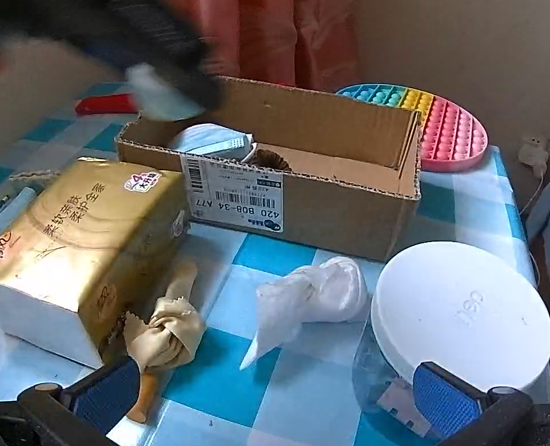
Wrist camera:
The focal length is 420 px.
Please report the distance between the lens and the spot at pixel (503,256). 32.4 centimetres.
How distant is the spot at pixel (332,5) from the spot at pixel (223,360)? 86.3 centimetres.
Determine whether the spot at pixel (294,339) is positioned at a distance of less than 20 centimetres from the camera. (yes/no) No.
